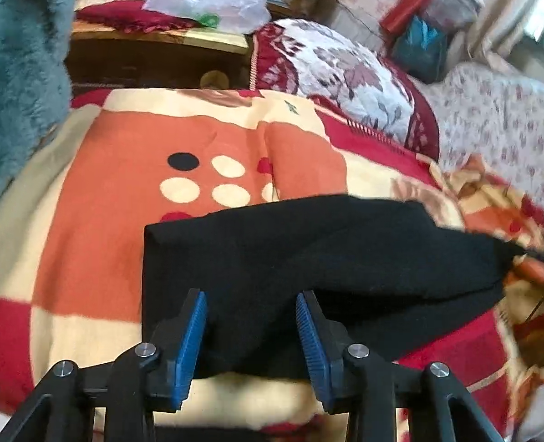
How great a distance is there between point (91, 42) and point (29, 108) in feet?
1.850

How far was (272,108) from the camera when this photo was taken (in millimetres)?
390

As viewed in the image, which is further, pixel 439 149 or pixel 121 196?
pixel 439 149

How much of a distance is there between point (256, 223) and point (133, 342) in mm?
123

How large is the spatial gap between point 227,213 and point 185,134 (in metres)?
0.143

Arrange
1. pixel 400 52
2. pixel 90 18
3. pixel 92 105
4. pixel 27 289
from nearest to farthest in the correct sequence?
pixel 27 289, pixel 92 105, pixel 90 18, pixel 400 52

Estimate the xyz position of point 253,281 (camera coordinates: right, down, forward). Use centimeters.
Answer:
(-1.2, 3.9, 18.1)

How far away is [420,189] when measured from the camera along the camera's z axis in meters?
0.423

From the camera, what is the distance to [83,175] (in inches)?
8.48

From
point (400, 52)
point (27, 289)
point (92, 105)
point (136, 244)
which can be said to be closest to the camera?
point (27, 289)

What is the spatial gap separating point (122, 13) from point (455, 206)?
0.955 metres

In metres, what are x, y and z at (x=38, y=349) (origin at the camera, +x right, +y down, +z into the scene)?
(-0.147, 0.081, 0.117)

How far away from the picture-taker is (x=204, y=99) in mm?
366

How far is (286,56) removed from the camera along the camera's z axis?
1.710 ft

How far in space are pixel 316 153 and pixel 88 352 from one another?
0.316 m

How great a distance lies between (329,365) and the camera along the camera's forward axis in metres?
0.072

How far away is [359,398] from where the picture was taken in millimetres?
59

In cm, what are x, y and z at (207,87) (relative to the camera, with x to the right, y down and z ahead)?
(-17.1, -37.1, 70.0)

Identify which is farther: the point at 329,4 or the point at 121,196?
the point at 329,4

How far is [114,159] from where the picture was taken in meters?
0.241

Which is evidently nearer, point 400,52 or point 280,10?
point 400,52

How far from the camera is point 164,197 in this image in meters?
0.238

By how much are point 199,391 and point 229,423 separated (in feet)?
0.100
